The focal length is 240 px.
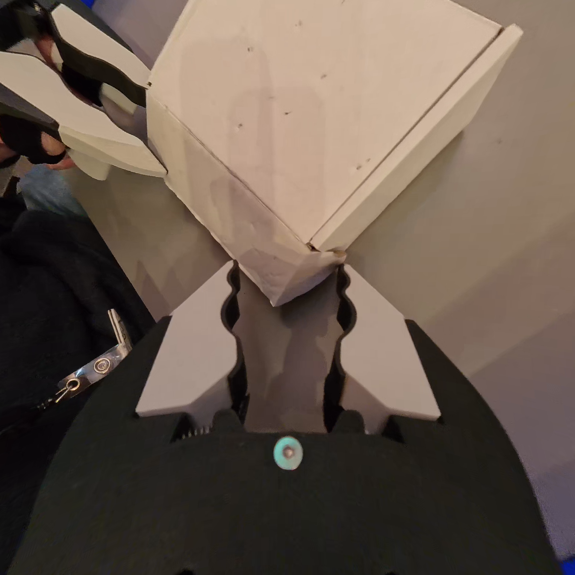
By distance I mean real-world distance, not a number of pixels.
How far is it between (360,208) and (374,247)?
0.159 feet

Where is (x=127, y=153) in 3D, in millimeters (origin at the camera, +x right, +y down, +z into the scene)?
(-103, -87, 155)

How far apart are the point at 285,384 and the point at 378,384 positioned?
11.7cm

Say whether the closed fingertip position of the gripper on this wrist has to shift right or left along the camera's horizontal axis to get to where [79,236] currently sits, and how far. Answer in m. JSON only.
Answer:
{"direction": "left", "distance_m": 0.227}

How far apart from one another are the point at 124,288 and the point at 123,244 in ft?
0.145

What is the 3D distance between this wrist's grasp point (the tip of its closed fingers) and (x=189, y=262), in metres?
0.100

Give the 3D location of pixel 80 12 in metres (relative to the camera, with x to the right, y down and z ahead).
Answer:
(-0.135, -0.179, 0.157)

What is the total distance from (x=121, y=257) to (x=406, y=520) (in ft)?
0.897

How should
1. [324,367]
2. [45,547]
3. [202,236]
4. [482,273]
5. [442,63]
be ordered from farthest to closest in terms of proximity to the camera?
[202,236] → [324,367] → [482,273] → [442,63] → [45,547]

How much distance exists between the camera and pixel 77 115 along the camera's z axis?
14.1 centimetres

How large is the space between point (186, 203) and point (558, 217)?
0.717 feet

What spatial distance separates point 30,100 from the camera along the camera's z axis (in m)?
0.131

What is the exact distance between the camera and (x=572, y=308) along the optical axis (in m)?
0.120

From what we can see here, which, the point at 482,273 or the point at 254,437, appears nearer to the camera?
the point at 254,437

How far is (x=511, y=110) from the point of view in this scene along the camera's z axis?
12.9cm

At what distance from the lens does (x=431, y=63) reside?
92 mm

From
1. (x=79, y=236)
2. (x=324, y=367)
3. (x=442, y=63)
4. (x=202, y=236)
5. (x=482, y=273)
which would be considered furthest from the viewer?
(x=79, y=236)

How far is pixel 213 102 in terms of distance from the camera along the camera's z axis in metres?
0.132

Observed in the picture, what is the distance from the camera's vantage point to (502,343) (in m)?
0.130

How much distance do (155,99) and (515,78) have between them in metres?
0.204

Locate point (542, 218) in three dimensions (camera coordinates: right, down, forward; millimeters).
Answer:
(132, -35, 124)

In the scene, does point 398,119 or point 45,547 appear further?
point 398,119

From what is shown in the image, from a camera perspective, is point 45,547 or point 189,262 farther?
point 189,262

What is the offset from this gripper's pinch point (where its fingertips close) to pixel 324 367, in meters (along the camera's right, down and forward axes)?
(0.024, 0.069, 0.011)

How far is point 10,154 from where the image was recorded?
0.205m

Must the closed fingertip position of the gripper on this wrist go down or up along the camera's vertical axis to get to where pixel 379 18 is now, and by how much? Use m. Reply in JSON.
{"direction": "up", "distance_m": 0.095}

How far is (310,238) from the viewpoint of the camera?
115 millimetres
